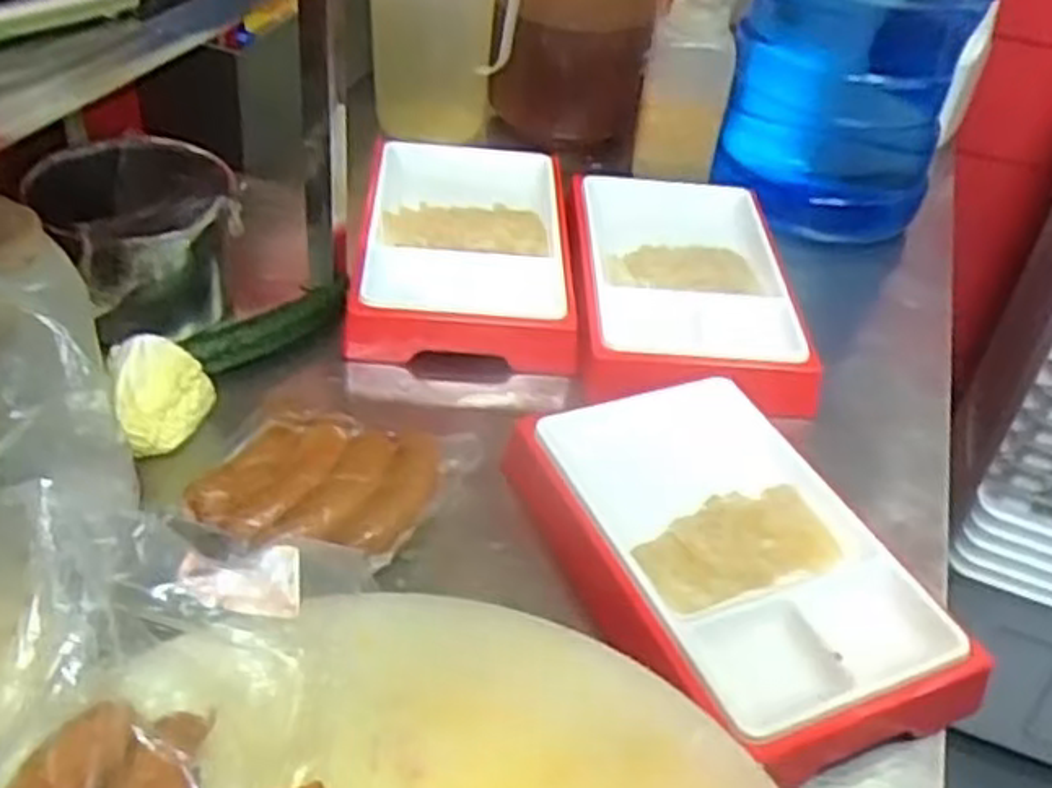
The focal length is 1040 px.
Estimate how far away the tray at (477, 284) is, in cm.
89.4
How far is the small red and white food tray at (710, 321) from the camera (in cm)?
89.1
